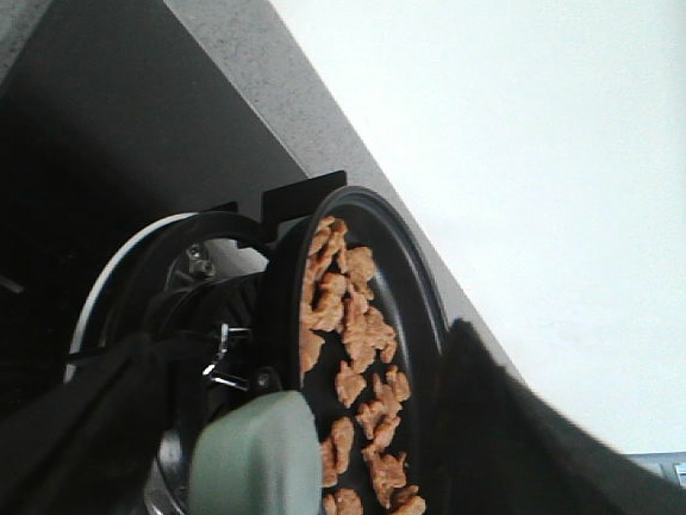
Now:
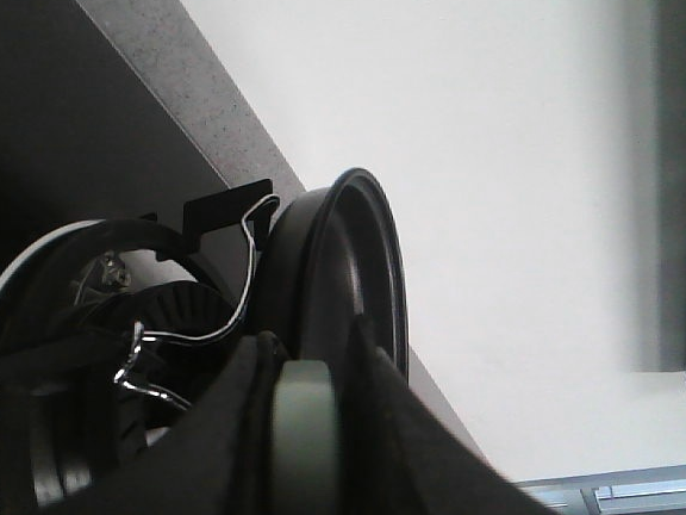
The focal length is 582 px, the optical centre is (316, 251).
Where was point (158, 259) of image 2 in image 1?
[239, 246]
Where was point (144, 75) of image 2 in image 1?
[225, 66]
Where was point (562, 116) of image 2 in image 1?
[656, 91]
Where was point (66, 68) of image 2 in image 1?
[154, 67]
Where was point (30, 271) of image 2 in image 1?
[128, 267]
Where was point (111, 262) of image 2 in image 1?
[197, 254]
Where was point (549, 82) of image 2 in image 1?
[642, 56]
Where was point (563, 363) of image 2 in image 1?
[647, 341]
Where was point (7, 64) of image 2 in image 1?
[103, 70]
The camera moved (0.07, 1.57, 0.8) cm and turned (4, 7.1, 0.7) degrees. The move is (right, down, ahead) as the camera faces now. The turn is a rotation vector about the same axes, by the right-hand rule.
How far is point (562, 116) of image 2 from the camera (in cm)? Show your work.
Same point in image 1: (656, 91)
Lens distortion: small
Without the rotation = (656, 91) rotated by (-4, -7.1, -0.7) degrees = (559, 139)
Shift in y = 139 − 116 = 23 px
Pixels from centre = 139 − 251 = -112 px
Depth = (focal length × move down − pixels from centre × move ahead) ÷ shift = (582 × 1.57 − (-112) × 0.8) ÷ 23 = (913.74 − (-89.6)) ÷ 23 = 1003.34 ÷ 23 = 43.6 cm
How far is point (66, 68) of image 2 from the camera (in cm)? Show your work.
Same point in image 1: (154, 67)
Lens distortion: small
Without the rotation = (154, 67) rotated by (-4, -7.1, -0.7) degrees = (75, 106)
Shift in y = 106 − 68 = 38 px
Pixels from centre = 106 − 251 = -145 px
Depth = (focal length × move down − pixels from centre × move ahead) ÷ shift = (582 × 1.57 − (-145) × 0.8) ÷ 38 = (913.74 − (-116)) ÷ 38 = 1029.74 ÷ 38 = 27.1 cm
